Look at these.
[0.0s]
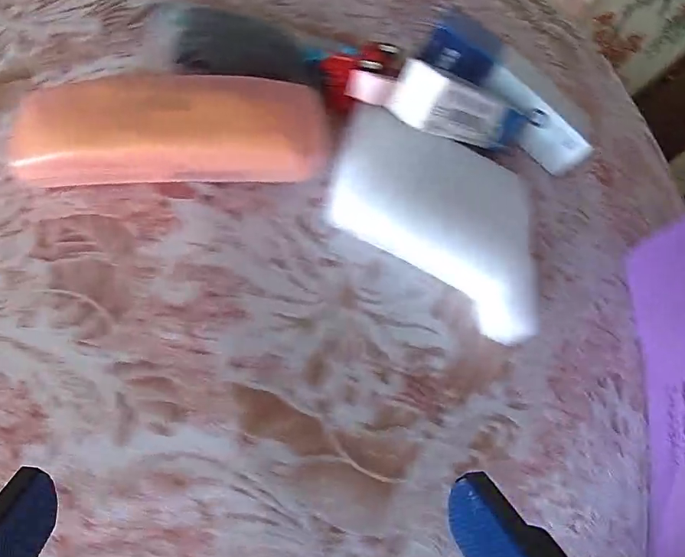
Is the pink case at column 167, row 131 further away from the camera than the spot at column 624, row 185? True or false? False.
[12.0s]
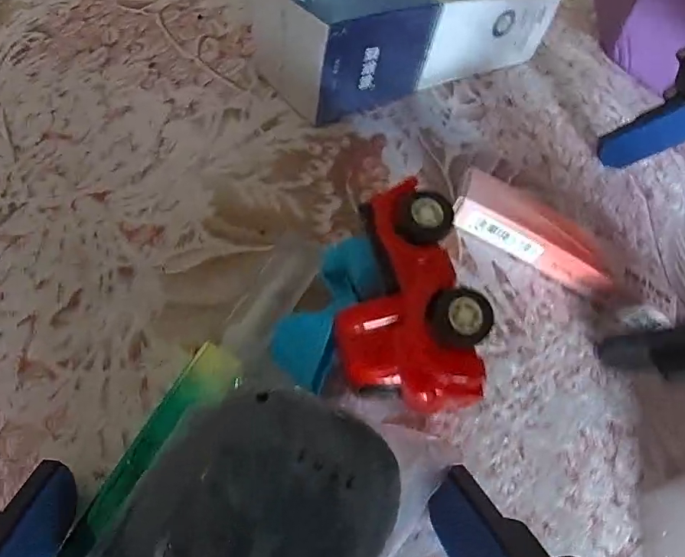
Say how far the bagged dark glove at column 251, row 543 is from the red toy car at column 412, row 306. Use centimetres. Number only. 6.0
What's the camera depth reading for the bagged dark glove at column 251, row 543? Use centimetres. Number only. 8.0
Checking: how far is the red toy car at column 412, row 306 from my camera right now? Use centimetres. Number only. 10.3
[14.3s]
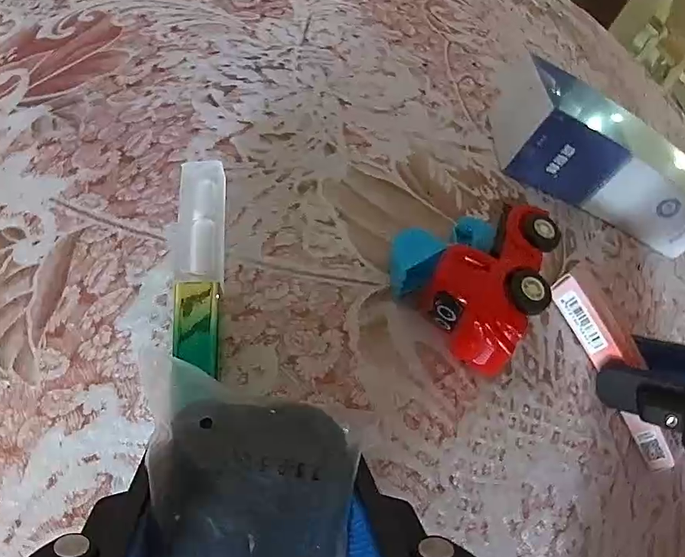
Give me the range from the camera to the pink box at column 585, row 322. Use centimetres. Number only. 17.3
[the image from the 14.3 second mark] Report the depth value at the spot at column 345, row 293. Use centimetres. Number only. 15.2
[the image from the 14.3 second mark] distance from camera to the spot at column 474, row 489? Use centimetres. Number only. 13.4
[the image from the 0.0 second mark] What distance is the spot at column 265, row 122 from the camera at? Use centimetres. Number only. 20.2
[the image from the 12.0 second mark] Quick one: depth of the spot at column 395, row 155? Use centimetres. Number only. 16.6
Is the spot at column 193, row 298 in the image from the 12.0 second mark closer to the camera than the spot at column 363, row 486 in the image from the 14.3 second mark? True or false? False.
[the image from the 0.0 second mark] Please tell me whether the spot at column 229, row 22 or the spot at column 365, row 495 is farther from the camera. spot at column 229, row 22
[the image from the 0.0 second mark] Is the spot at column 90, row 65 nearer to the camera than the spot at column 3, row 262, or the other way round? spot at column 3, row 262
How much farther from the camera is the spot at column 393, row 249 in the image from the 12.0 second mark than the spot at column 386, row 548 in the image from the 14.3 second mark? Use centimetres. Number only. 3.4
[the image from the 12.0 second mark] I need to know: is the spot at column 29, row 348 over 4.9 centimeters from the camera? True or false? True.
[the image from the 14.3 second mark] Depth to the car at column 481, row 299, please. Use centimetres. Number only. 13.3
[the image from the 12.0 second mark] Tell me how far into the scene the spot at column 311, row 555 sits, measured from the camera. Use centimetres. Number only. 8.1
